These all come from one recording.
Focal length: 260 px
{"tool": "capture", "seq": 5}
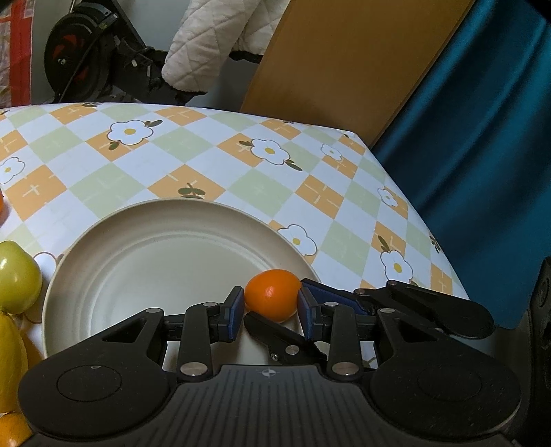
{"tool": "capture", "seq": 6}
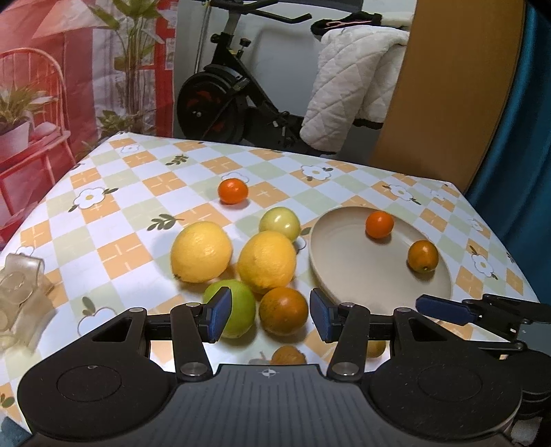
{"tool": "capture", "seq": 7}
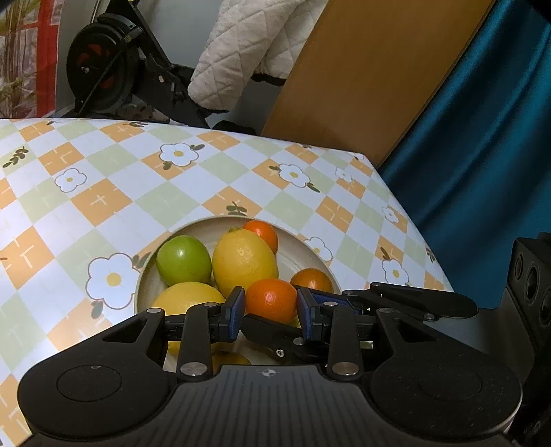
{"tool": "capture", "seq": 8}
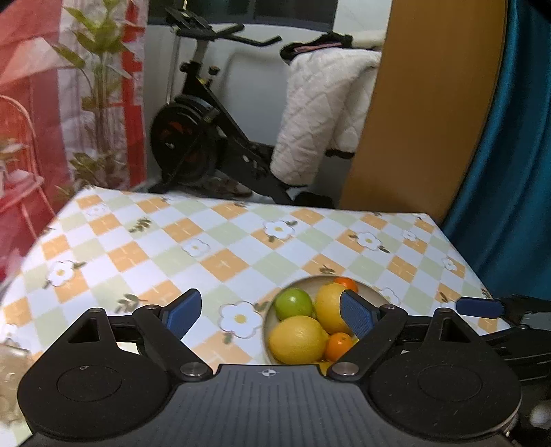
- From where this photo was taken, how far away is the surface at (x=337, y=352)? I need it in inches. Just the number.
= 9.9
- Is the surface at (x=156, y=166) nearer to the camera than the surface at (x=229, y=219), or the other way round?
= surface at (x=229, y=219)
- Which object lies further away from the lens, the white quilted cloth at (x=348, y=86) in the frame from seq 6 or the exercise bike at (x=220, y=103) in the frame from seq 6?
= exercise bike
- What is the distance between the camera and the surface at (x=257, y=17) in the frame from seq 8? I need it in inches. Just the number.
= 41.3
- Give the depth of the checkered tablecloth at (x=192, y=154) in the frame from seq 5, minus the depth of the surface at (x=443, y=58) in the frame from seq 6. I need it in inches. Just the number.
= -6.1
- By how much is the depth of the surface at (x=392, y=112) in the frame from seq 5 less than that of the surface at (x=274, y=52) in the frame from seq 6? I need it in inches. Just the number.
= 26.5
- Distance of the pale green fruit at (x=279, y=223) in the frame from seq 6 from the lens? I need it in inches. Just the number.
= 10.9
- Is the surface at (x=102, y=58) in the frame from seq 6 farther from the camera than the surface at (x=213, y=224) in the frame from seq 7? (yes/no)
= Yes.
